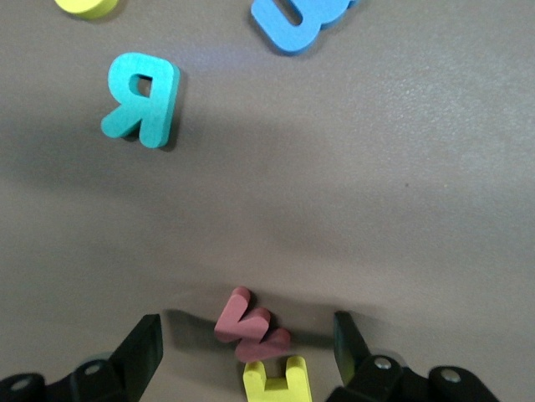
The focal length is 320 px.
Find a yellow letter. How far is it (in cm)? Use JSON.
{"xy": [276, 381], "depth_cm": 15.3}
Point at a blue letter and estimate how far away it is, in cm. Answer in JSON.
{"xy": [298, 22], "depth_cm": 12.2}
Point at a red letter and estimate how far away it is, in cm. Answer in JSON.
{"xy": [251, 324], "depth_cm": 14.3}
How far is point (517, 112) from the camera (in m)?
0.12
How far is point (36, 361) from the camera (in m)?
0.17
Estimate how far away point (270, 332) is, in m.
0.15
